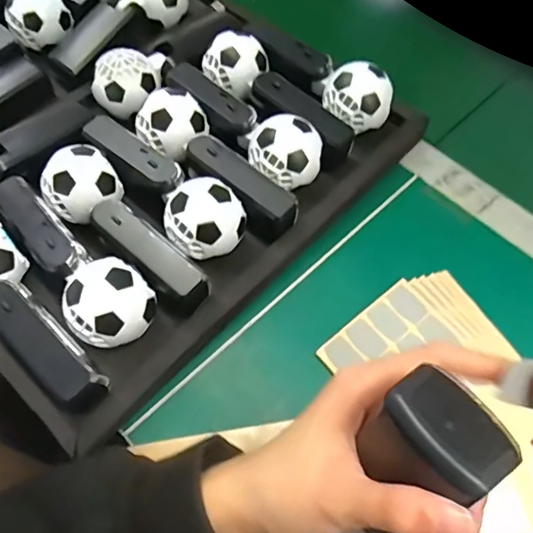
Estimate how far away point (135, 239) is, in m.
0.363
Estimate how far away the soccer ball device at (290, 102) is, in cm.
45.8
